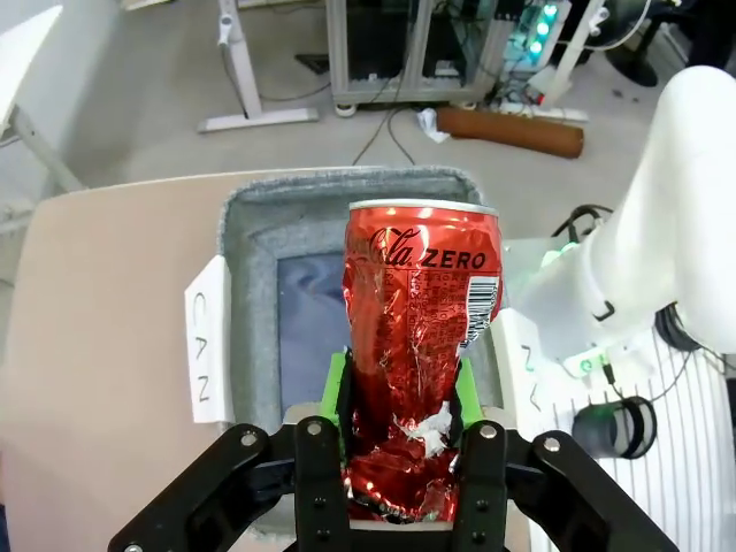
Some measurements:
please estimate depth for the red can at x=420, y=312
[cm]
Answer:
11.9
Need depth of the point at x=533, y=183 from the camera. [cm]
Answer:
146.3
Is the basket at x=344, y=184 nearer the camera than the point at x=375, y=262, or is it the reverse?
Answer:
point at x=375, y=262
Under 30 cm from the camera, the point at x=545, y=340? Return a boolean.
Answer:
false
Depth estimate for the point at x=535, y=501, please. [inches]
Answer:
3.9
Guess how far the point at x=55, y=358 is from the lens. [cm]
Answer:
38.2
